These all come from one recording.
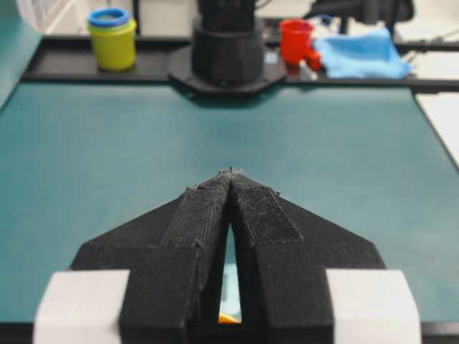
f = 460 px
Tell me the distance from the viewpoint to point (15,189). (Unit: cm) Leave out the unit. 39.0
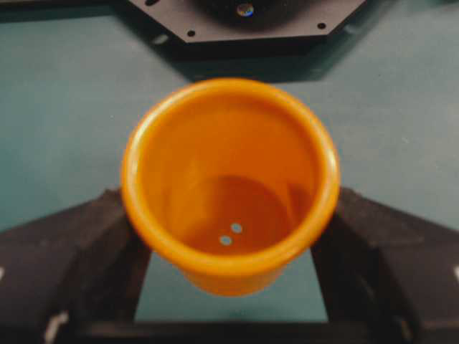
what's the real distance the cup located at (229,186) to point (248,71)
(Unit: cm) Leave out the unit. 13.6
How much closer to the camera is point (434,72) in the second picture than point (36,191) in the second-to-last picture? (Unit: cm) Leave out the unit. 12.7
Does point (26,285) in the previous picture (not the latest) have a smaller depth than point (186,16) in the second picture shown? no
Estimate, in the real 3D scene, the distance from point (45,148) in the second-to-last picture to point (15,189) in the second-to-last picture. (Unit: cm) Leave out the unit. 5.8
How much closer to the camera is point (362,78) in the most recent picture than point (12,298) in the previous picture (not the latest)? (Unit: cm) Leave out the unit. 4.1
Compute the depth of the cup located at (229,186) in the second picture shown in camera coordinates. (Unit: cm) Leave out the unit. 15.5
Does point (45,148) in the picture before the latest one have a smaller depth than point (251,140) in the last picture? no
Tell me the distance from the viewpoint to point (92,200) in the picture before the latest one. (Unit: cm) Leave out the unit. 37.8
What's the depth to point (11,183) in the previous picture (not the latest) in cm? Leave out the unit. 39.5
